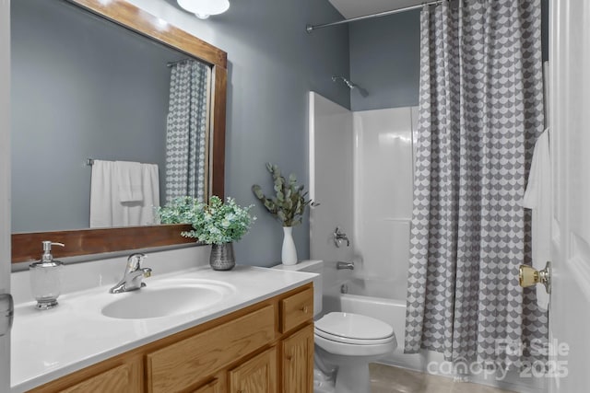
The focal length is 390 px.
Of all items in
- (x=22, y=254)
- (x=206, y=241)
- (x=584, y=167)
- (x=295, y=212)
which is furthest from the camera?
(x=295, y=212)

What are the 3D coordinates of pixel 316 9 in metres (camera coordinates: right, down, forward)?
(0.16, -1.36, 2.80)

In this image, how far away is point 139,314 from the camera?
50.8 inches

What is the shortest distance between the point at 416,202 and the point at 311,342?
4.17 feet

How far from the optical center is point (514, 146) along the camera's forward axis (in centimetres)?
229

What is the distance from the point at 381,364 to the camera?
8.83 feet

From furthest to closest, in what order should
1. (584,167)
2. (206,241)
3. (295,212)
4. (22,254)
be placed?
(295,212) > (206,241) > (22,254) > (584,167)

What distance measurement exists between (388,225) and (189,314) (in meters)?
2.41

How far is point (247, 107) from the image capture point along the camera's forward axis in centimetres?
208

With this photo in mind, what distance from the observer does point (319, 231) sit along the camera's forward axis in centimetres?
277

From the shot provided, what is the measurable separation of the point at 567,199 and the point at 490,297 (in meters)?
2.11

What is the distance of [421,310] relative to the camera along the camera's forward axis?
8.05ft

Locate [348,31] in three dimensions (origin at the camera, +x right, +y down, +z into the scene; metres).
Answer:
(0.47, -1.44, 3.37)

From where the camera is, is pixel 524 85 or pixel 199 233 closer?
pixel 199 233

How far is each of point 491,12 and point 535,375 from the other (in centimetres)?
221

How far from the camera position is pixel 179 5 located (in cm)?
166

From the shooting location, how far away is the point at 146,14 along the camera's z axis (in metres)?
1.50

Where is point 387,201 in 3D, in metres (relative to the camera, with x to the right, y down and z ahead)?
(0.78, 0.04, 3.24)

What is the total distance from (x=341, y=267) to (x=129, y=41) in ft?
7.02

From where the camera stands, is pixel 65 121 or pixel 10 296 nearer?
pixel 10 296

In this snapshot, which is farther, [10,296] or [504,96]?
[504,96]

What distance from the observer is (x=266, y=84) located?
2230 mm

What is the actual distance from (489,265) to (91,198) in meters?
2.17
